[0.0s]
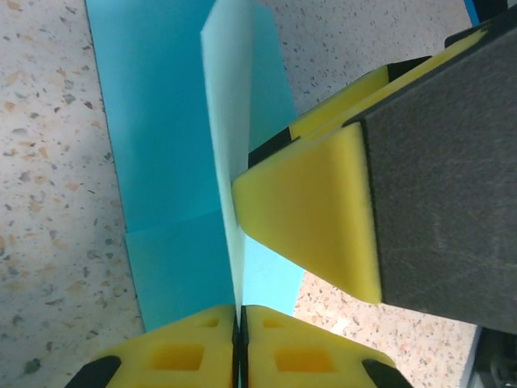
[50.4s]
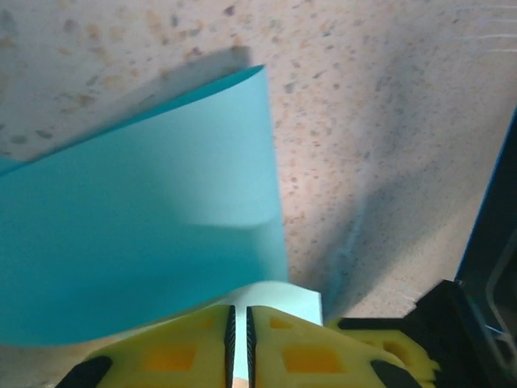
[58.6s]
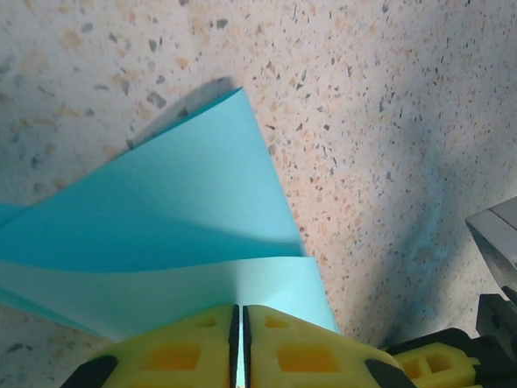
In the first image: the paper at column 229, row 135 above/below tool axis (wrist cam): Up by 0.045 m
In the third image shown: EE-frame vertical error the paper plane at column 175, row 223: Up by 0.024 m
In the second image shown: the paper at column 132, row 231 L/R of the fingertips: Left
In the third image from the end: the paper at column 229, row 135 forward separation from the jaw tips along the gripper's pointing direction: 0.022 m
